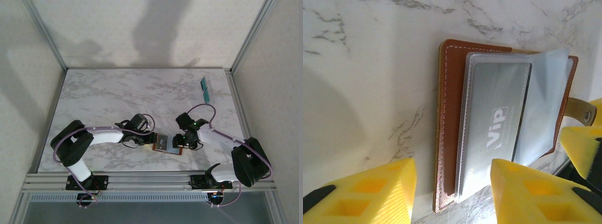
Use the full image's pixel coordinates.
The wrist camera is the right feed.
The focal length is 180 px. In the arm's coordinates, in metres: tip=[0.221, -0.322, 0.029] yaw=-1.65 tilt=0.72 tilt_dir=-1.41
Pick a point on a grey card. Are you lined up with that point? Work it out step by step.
Grey card: pixel (497, 125)
Spot straight below the gripper: (442, 159)
Error right in the picture ≈ 0.039 m
Error up in the picture ≈ 0.012 m
Picture right, in the arm's axes = (cos(yaw), sin(yaw)) = (cos(-1.65), sin(-1.65)) = (-0.079, -0.997)
Picture up, in the arm's axes = (-sin(yaw), cos(yaw)) = (0.997, -0.079)
Move = error right × picture right + error up × picture up = 0.039 × (-0.079, -0.997) + 0.012 × (0.997, -0.079) = (0.009, -0.040) m
New position = tip + move = (0.221, -0.322) + (0.009, -0.040) = (0.230, -0.362) m
Length of the move = √(0.009² + (-0.040)²) = 0.041 m
Lined up (within 0.02 m)? 0.041 ≥ 0.02, so no
